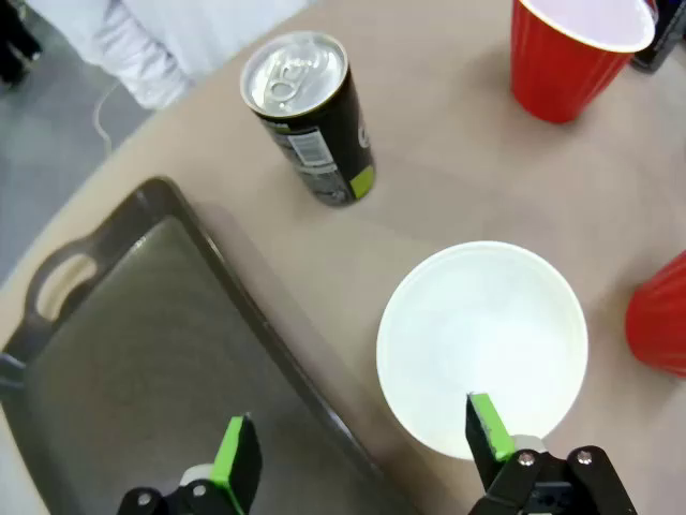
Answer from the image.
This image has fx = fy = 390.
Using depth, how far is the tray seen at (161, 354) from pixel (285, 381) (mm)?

Roughly 99 millimeters in a straight line.

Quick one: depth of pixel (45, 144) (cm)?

It's 132.7 centimeters away.

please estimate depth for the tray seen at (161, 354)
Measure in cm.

26.2 centimeters, roughly.

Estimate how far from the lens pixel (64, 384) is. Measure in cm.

That's 26.9 centimeters.

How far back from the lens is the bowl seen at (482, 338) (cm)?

Looks like 22.2 centimeters.

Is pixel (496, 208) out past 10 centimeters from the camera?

yes

